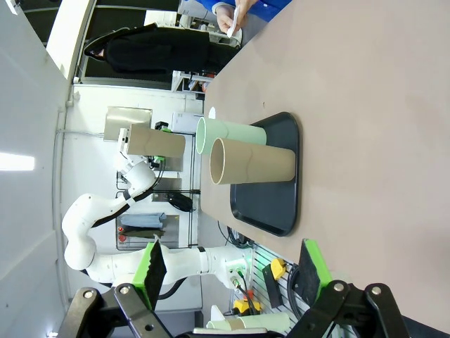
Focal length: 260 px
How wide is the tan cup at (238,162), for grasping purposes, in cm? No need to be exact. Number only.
7
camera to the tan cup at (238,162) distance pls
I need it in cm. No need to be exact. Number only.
43
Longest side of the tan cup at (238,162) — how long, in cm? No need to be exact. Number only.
17
